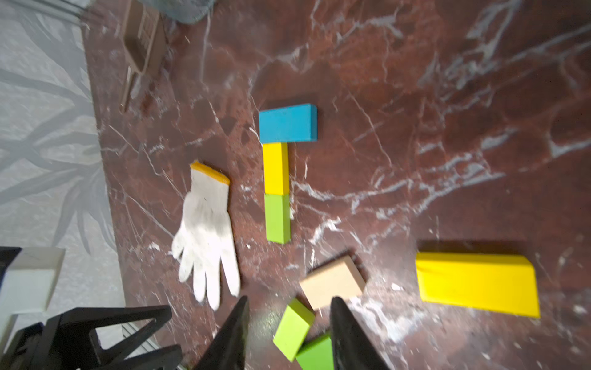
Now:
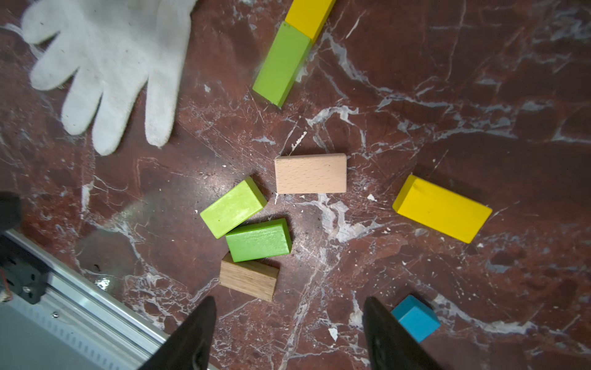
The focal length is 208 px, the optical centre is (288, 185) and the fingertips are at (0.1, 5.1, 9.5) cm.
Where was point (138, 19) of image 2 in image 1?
[207, 226]
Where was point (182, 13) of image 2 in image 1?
[222, 212]
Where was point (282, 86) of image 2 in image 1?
[281, 230]
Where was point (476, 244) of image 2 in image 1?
[572, 309]
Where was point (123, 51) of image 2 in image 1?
[207, 245]
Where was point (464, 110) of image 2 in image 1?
[425, 178]
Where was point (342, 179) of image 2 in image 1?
[358, 280]
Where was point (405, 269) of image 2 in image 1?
[495, 364]
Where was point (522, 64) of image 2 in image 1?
[447, 119]
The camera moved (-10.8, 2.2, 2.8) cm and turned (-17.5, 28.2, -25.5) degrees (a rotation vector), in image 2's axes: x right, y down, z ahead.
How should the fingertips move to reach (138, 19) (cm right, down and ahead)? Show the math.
Match in image 1: (207, 226)
Lens distortion: small
Without the rotation = (207, 226) rotated by (17.5, -28.2, 25.5) degrees = (45, 79)
Parallax in x = 45 − 138 = -93 px
Pixels from centre = 45 − 288 = -243 px
Depth = (focal length × move right − pixels from centre × move ahead) / parallax = (208 × (-10.8) − (-243) × 2.8) / (-93) = (-2246.4 − (-680.4)) / (-93) = -1566 / (-93) = 16.8 cm
Right of the camera ≈ -12.2 cm
Down from the camera ≈ -12.5 cm
Offset = (right, down, depth) − fingertips = (-12.2, -12.5, 16.8) − (0.1, 5.1, 9.5) = (-12.3, -17.6, 7.3) cm
Between the fingers? no
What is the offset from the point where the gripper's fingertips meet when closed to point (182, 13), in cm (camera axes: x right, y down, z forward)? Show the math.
Match in image 1: (222, 212)
Lens distortion: small
Without the rotation = (222, 212) rotated by (17.5, -28.2, 25.5) degrees = (81, 72)
Parallax in x = 81 − 182 = -101 px
Pixels from centre = 81 − 288 = -207 px
Depth = (focal length × move right − pixels from centre × move ahead) / parallax = (208 × (-10.8) − (-207) × 2.8) / (-101) = (-2246.4 − (-579.6)) / (-101) = -1666.8 / (-101) = 16.5 cm
Right of the camera ≈ -8.5 cm
Down from the camera ≈ -12.8 cm
Offset = (right, down, depth) − fingertips = (-8.5, -12.8, 16.5) − (0.1, 5.1, 9.5) = (-8.6, -17.9, 7.0) cm
Between the fingers? no
